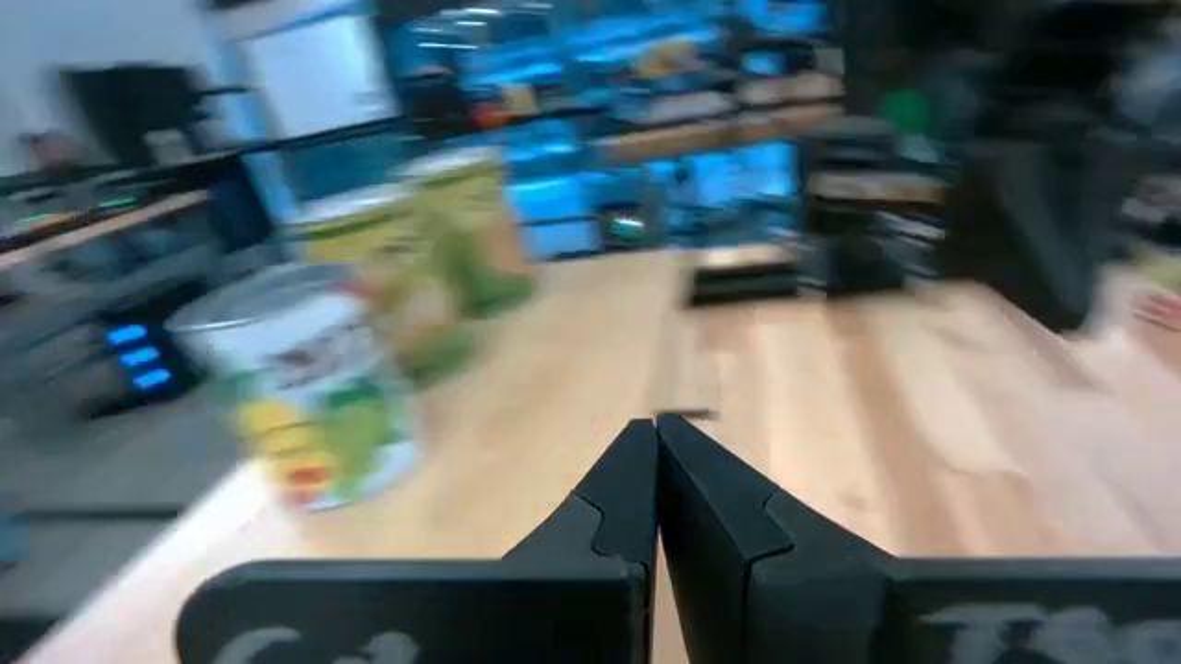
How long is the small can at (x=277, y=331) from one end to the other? Probably 0.103 metres.
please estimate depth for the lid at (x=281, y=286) The camera is 0.243 metres from the lid at (x=281, y=286).
